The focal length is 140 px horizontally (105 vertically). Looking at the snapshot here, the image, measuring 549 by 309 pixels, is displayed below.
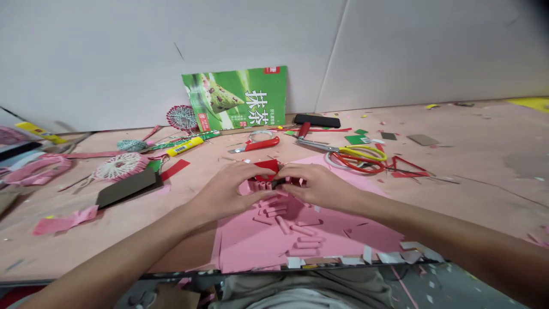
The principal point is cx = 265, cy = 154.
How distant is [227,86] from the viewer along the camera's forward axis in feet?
1.44

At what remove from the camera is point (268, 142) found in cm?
44.0

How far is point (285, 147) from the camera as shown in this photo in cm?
42.4

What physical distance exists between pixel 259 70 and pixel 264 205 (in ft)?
1.64

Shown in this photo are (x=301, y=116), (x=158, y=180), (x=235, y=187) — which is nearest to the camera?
(x=235, y=187)

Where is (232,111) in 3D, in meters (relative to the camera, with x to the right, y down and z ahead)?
(-0.119, -0.205, 0.489)

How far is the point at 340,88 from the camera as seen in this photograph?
47.7 centimetres

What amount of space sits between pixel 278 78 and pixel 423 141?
0.51 m

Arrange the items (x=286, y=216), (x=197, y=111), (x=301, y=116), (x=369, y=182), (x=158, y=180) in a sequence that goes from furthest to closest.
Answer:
(x=301, y=116) > (x=197, y=111) > (x=158, y=180) > (x=369, y=182) > (x=286, y=216)

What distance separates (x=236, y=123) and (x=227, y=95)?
0.12 m

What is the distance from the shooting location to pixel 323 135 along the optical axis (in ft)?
1.53

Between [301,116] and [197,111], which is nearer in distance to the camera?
[197,111]

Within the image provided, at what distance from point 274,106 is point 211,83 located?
8.86 inches

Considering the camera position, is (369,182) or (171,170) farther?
(171,170)

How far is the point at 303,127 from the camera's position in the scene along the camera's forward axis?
0.48m

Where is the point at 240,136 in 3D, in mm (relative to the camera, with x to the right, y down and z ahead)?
(-89, -82, 486)

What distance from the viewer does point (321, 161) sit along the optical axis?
0.37m

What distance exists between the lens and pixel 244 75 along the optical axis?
422 millimetres

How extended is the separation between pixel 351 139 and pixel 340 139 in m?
0.04

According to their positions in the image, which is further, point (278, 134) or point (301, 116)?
point (301, 116)

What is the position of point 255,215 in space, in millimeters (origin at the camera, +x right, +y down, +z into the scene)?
(-21, 159, 265)

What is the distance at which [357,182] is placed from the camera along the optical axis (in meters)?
0.32

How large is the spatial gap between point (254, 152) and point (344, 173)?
0.25m
